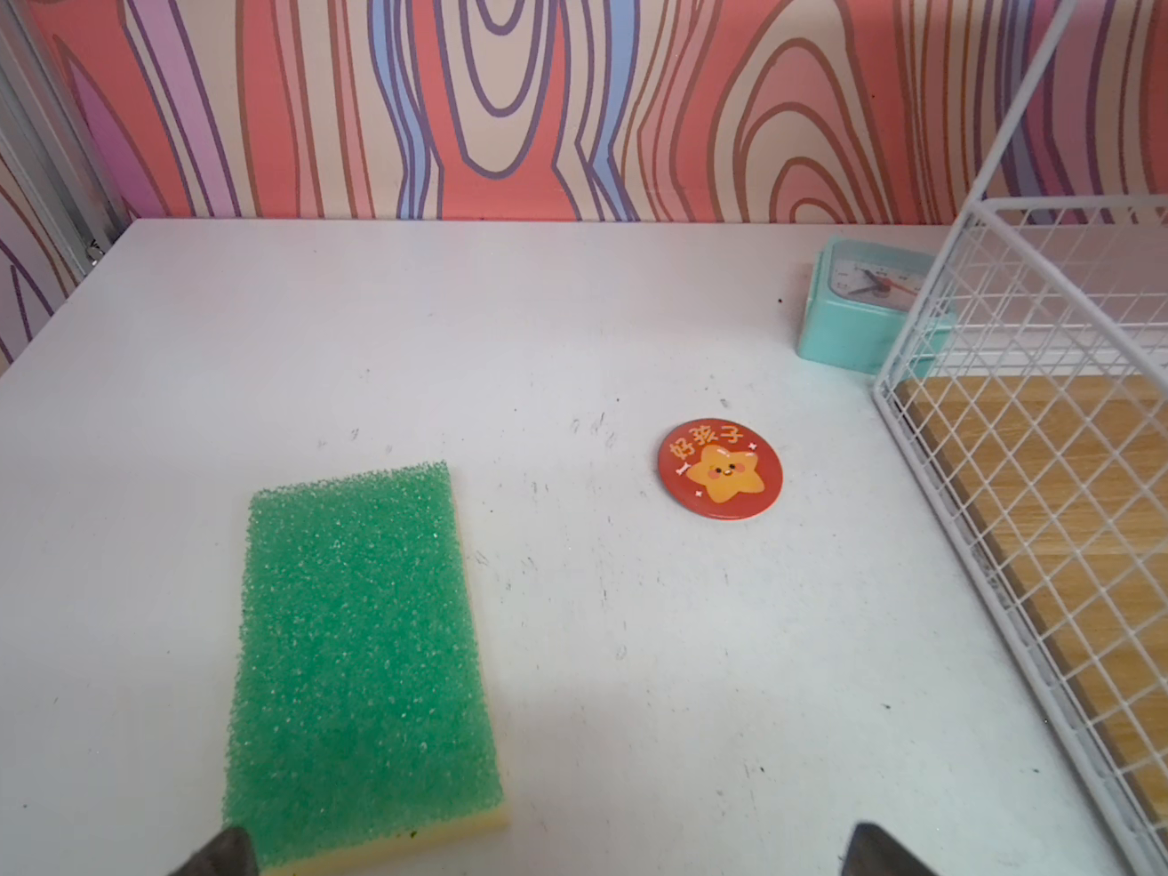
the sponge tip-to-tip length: 12cm.
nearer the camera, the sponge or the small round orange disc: The sponge.
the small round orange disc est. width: 5cm.
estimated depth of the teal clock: 28cm.
